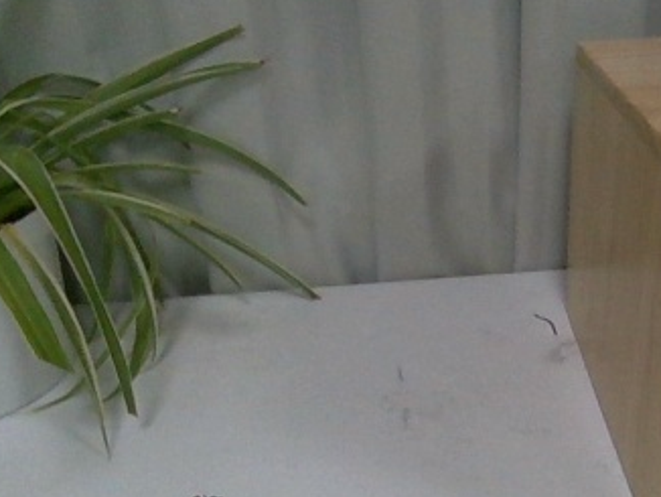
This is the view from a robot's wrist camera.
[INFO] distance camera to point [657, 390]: 37 cm
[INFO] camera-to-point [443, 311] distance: 64 cm
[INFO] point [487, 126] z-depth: 62 cm
